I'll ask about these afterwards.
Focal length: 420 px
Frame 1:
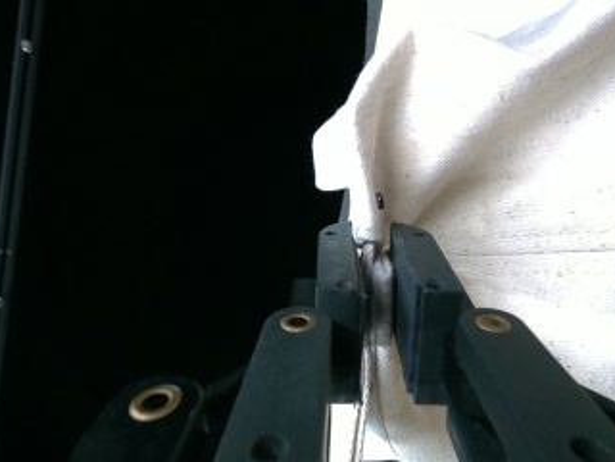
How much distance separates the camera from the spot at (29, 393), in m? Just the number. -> 0.972
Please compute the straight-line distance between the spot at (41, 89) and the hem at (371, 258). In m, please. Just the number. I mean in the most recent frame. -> 1.037
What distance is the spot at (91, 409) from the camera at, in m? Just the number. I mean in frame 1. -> 1.043
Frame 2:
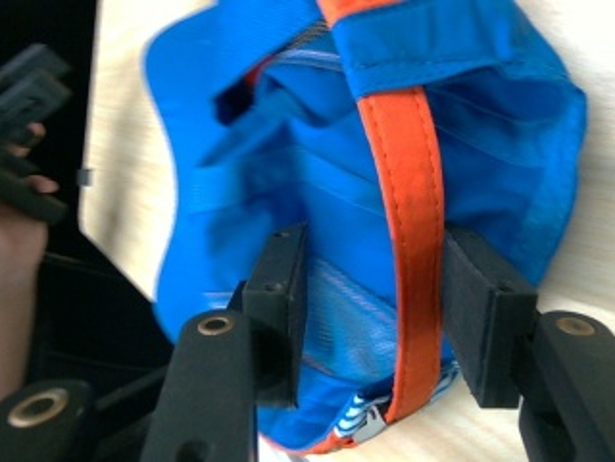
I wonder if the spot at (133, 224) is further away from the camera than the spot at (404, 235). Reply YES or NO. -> YES
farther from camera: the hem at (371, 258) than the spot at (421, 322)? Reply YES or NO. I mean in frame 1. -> YES
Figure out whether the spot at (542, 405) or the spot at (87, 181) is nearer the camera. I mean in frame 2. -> spot at (542, 405)
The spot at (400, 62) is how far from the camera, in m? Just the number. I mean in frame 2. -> 0.088
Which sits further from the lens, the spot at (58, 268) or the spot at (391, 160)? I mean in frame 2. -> spot at (58, 268)
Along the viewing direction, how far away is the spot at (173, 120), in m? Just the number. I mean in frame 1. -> 1.064
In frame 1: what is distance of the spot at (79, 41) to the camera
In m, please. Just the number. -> 0.931
